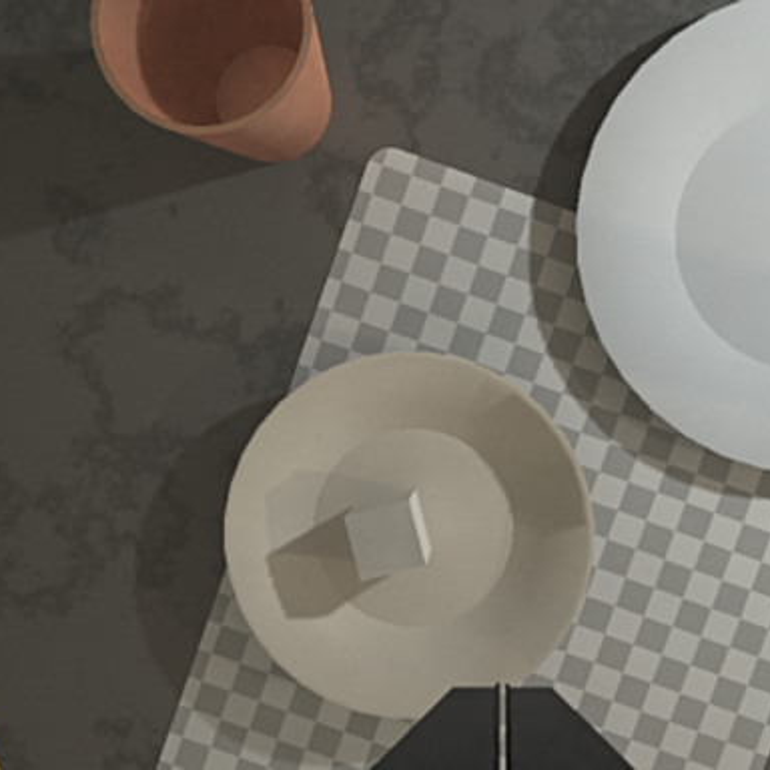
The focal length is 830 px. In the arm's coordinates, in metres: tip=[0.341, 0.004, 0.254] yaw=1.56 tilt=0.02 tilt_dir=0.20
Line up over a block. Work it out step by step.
Block: at (388, 536)
Spot straight below the gripper: (499, 458)
Gap right in the image ≈ -0.051 m
Gap up in the image ≈ -0.033 m
Image right, in the arm's axes = (cos(yaw), sin(yaw)) = (cos(1.56), sin(1.56)) = (0.011, 1.000)
Image up, in the arm's axes = (-sin(yaw), cos(yaw)) = (-1.000, 0.011)
Move = gap right · image right + gap up · image up = -0.051 · (0.011, 1.000) + (-0.033) · (-1.000, 0.011) = (0.032, -0.051) m
New position = tip + move = (0.341, 0.004) + (0.032, -0.051) = (0.373, -0.047) m
Length of the move = √(0.032² + (-0.051)²) = 0.060 m
Lined up before the move (within 0.02 m)? 0.060 ≥ 0.02, so no
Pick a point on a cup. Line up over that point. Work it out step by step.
Cup: at (219, 71)
Spot straight below the gripper: (499, 458)
Gap right in the image ≈ -0.136 m
Gap up in the image ≈ 0.188 m
Image right, in the arm's axes = (cos(yaw), sin(yaw)) = (cos(1.56), sin(1.56)) = (0.011, 1.000)
Image up, in the arm's axes = (-sin(yaw), cos(yaw)) = (-1.000, 0.011)
Move = gap right · image right + gap up · image up = -0.136 · (0.011, 1.000) + 0.188 · (-1.000, 0.011) = (-0.189, -0.134) m
New position = tip + move = (0.341, 0.004) + (-0.189, -0.134) = (0.152, -0.130) m
Length of the move = √((-0.189)² + (-0.134)²) = 0.232 m
Lined up before the move (within 0.02 m)? 0.232 ≥ 0.02, so no
